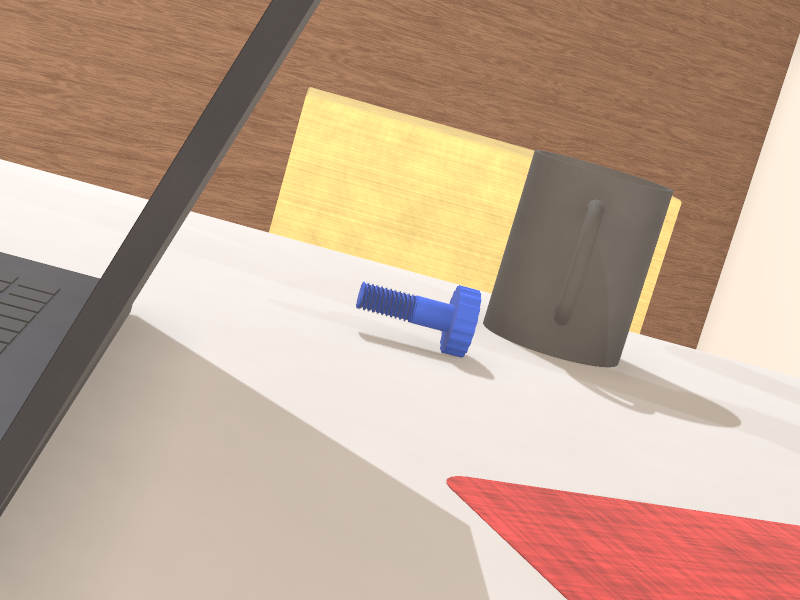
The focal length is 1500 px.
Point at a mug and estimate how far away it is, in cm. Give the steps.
Position in the image: (576, 259)
Edge pixels: (508, 240), (644, 281)
Span in pixels = √((644 - 508)² + (281 - 240)²) = 142 px
Actual span ≈ 8.7 cm
Depth = focal length × actual span / span in pixels = 1500 × 8.7 / 142 = 91.9 cm
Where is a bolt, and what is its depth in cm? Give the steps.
Position in the image: (429, 313)
Edge pixels: (358, 294), (475, 325)
Span in pixels = √((475 - 358)² + (325 - 294)²) = 121 px
Actual span ≈ 6.5 cm
Depth = focal length × actual span / span in pixels = 1500 × 6.5 / 121 = 80.6 cm
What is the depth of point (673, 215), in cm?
331.1
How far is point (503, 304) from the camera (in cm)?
92.2
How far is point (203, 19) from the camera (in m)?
3.86
